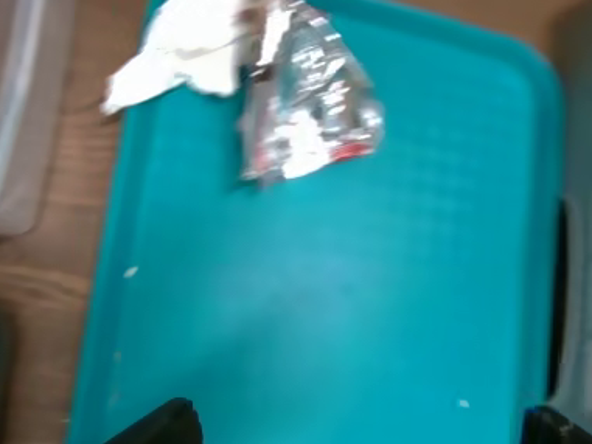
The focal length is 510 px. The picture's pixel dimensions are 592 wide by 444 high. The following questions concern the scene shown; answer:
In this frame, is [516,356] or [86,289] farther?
[516,356]

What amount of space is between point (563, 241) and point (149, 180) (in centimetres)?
29.1

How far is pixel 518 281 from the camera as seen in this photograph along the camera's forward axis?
0.36 metres

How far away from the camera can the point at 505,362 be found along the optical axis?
350mm

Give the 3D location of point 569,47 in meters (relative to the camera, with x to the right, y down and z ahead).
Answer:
(0.213, -0.137, 0.376)

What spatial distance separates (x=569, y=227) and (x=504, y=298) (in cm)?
7.0

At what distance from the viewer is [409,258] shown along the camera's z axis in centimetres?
34.9

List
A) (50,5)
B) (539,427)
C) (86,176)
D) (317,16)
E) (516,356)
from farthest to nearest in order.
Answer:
1. (516,356)
2. (86,176)
3. (317,16)
4. (50,5)
5. (539,427)

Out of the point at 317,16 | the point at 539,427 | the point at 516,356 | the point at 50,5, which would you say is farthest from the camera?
the point at 516,356

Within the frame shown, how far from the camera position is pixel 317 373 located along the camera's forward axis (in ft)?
1.07

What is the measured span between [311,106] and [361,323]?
0.477ft

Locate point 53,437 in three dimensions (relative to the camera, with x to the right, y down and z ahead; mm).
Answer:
(-138, 123, 301)

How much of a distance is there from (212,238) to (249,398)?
0.340ft

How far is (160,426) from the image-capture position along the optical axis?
0.08m

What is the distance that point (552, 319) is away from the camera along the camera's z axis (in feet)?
1.14

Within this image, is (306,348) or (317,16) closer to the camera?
(317,16)

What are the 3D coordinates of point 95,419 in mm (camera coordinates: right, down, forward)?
(-115, 114, 301)

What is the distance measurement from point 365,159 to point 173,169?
12.8 cm

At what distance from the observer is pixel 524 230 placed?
1.207 feet

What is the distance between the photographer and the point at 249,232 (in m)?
0.33

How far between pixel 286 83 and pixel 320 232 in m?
0.10

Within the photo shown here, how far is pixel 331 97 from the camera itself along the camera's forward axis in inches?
12.45

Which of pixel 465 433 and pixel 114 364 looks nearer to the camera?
pixel 114 364
